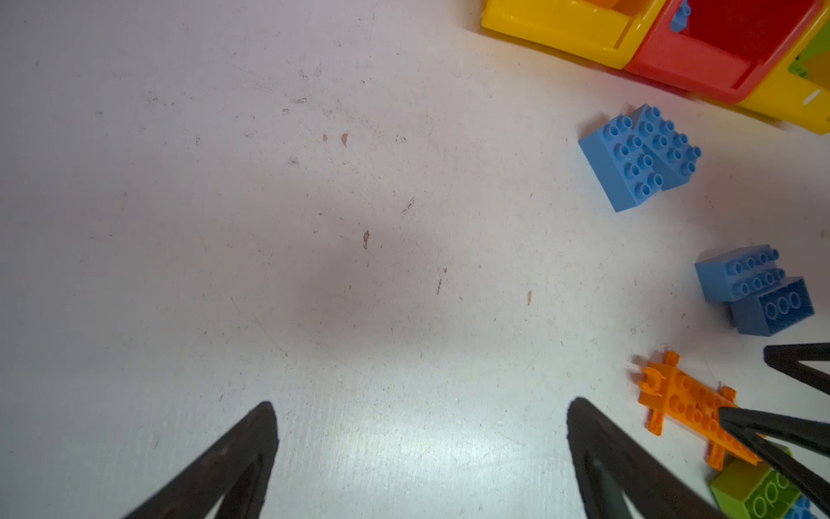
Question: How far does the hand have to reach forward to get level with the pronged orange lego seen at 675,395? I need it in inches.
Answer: Around 3.4 inches to go.

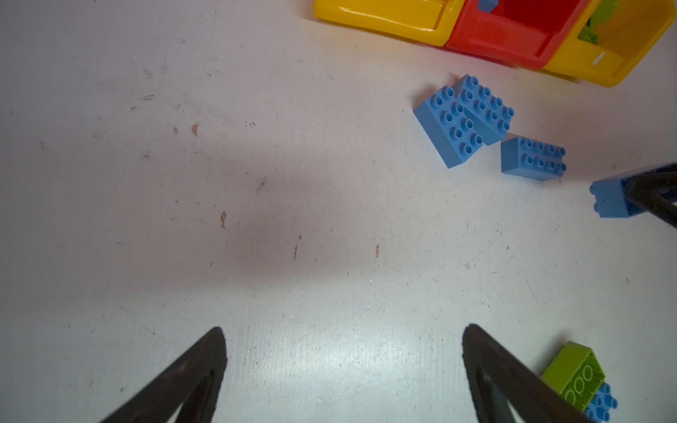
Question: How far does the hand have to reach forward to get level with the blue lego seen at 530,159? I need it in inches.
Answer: Around 6.7 inches to go.

